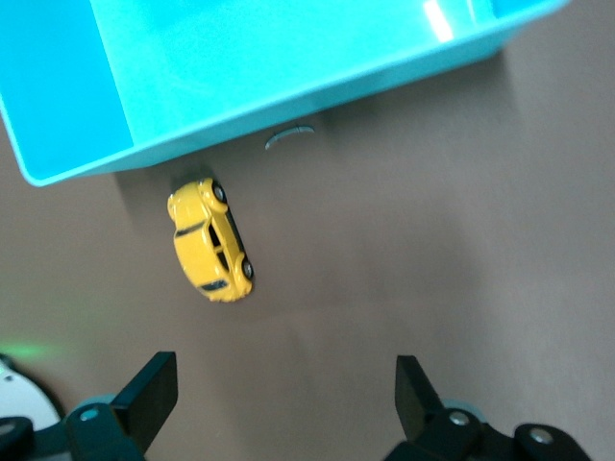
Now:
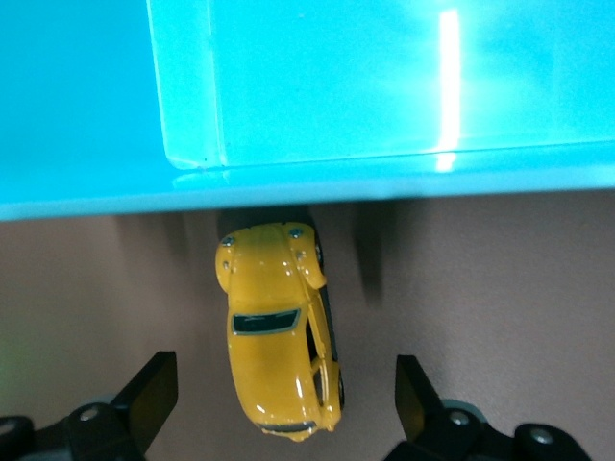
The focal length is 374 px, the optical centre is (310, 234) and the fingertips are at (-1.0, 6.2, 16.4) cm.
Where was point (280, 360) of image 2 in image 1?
[195, 246]
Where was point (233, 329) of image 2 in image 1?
[176, 237]
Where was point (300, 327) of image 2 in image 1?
[204, 228]
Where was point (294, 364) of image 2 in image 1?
[202, 247]
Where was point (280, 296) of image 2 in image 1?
[195, 216]
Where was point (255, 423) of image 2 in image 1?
[195, 285]
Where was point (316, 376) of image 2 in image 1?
[220, 254]
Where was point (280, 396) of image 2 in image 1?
[200, 265]
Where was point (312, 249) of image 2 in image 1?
[210, 189]
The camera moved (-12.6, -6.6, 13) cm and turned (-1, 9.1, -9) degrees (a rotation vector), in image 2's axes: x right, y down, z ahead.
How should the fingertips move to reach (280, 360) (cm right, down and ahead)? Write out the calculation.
Same point in image 1: (195, 246)
Lens distortion: small
With the camera's turn undone = (195, 246) rotated by (1, -9.1, 9) degrees = (126, 216)
Shift in x = 126 - 280 = -154 px
Pixels from centre = 126 - 310 = -184 px
Depth = (focal length * move right - pixels from centre * move ahead) / shift = (374 * (-12.6) - (-184) * 13) / (-154) = (-4712.4 - (-2392)) / (-154) = -2320.4 / (-154) = 15.1 cm
Right of the camera = (x - centre x) * depth / focal length = (280 - 310) * 15.1 / 374 = -1.2 cm
Down from the camera = (y - centre y) * depth / focal length = (360 - 234) * 15.1 / 374 = 5.1 cm
From the fingertips = (right, down, depth) - fingertips = (-1.2, 5.1, 15.1) - (-1.0, 6.2, 16.4) = (-0.2, -1.1, -1.3) cm
If I closed now, would that point be between the fingertips? maybe
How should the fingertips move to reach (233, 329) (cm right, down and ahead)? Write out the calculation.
Same point in image 1: (176, 237)
Lens distortion: small
With the camera's turn undone = (176, 237) rotated by (1, -9.1, 9) degrees = (106, 203)
Shift in x = 106 - 233 = -127 px
Pixels from centre = 106 - 310 = -204 px
Depth = (focal length * move right - pixels from centre * move ahead) / shift = (374 * (-12.6) - (-204) * 13) / (-127) = (-4712.4 - (-2652)) / (-127) = -2060.4 / (-127) = 16.2 cm
Right of the camera = (x - centre x) * depth / focal length = (233 - 310) * 16.2 / 374 = -3.3 cm
Down from the camera = (y - centre y) * depth / focal length = (329 - 234) * 16.2 / 374 = 4.1 cm
From the fingertips = (right, down, depth) - fingertips = (-3.3, 4.1, 16.2) - (-1.0, 6.2, 16.4) = (-2.3, -2.1, -0.2) cm
If I closed now, would that point be between the fingertips? no
